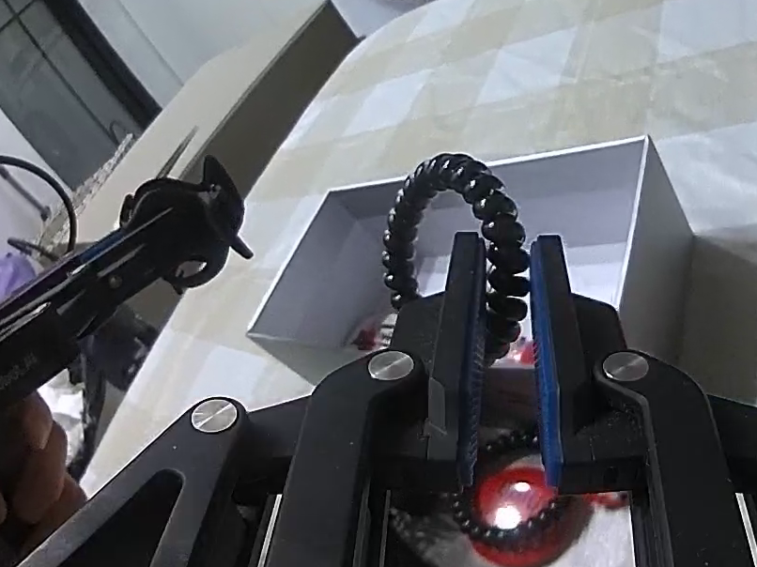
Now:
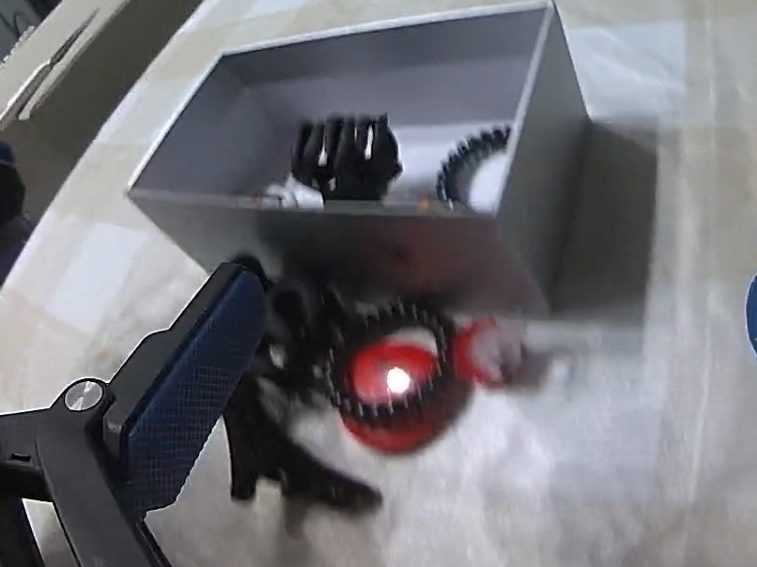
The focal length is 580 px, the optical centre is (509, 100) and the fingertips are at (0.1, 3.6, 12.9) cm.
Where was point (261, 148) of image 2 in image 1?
[376, 278]
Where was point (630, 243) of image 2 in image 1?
[739, 360]
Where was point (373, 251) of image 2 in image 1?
[493, 393]
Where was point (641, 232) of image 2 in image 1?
[750, 348]
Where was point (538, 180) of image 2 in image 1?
[648, 302]
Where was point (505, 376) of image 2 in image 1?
[622, 496]
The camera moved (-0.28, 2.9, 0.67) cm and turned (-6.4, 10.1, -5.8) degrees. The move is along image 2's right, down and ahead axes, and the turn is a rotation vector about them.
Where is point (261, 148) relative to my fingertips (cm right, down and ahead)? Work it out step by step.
Match in image 1: (376, 278)
Lens distortion: too large to triangulate
Estimated depth ≈ 29.8 cm
Right of the camera ≈ -13.7 cm
Down from the camera ≈ 2.6 cm
From the fingertips = (right, down, depth) − fingertips = (-13.7, 2.6, 29.8) − (0.1, 3.6, 12.9) = (-13.8, -1.0, 16.9) cm
Is that point where the fingertips would close? no
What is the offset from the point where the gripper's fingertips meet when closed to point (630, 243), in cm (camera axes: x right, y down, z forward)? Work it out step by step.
Match in image 1: (739, 360)
Lens distortion: too large to triangulate
Estimated depth ≈ 20.6 cm
Right of the camera ≈ 4.5 cm
Down from the camera ≈ 5.3 cm
From the fingertips = (right, down, depth) − fingertips = (4.5, 5.3, 20.6) − (0.1, 3.6, 12.9) = (4.4, 1.7, 7.7) cm
Is that point where the fingertips would close? no
